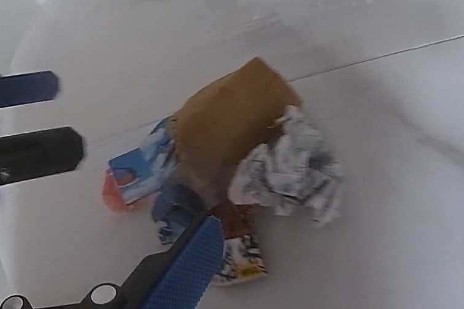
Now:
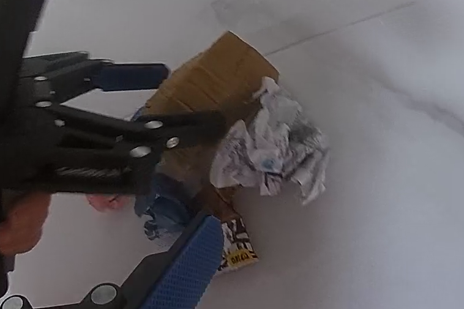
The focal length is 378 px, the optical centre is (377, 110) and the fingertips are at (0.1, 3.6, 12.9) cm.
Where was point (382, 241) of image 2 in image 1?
[388, 268]
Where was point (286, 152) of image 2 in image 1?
[303, 177]
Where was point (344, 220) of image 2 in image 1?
[353, 245]
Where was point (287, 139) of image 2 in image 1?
[306, 166]
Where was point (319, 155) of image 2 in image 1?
[334, 183]
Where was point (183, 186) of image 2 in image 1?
[200, 198]
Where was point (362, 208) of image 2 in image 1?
[371, 236]
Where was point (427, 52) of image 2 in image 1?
[445, 90]
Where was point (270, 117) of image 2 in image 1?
[291, 143]
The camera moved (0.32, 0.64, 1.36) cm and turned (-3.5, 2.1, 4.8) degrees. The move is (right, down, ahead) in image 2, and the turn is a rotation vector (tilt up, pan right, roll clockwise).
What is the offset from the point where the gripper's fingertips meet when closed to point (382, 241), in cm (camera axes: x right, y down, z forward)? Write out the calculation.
In image 1: (388, 268)
Lens distortion: too large to triangulate
Depth by eye ≈ 20.5 cm
Right of the camera ≈ 0.3 cm
Down from the camera ≈ 7.5 cm
From the fingertips = (right, down, depth) − fingertips = (0.3, 7.5, 20.5) − (0.1, 3.6, 12.9) = (0.2, 3.9, 7.6) cm
Between the fingers? no
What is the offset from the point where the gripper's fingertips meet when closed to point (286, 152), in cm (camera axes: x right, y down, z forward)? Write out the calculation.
In image 1: (303, 177)
Lens distortion: small
Without the rotation = (303, 177) rotated by (3.5, -2.1, -4.8) degrees = (294, 160)
Parallax in x = 294 − 286 = 8 px, too small to triangulate
Depth by eye ≈ 19.4 cm
Right of the camera = (x − centre x) × depth ÷ focal length = (286 − 377) × 19.4 ÷ 378 = -4.7 cm
Down from the camera = (y − centre y) × depth ÷ focal length = (152 − 110) × 19.4 ÷ 378 = 2.2 cm
From the fingertips = (right, down, depth) − fingertips = (-4.7, 2.2, 19.4) − (0.1, 3.6, 12.9) = (-4.8, -1.4, 6.5) cm
Between the fingers? no
